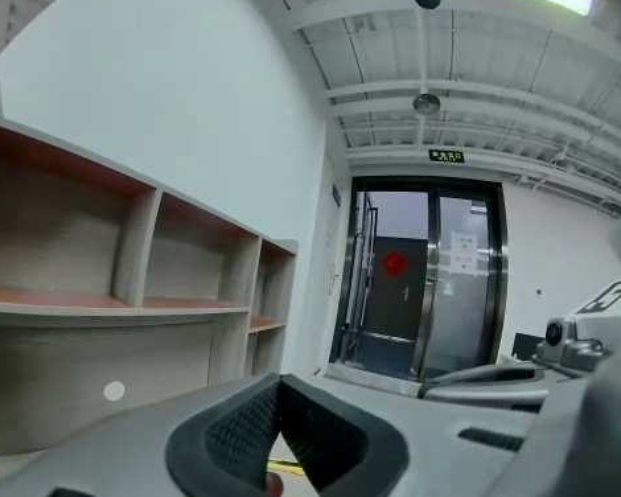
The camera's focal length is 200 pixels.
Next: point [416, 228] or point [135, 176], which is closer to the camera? point [135, 176]
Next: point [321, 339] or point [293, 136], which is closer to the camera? point [293, 136]
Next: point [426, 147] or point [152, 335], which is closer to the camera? point [152, 335]
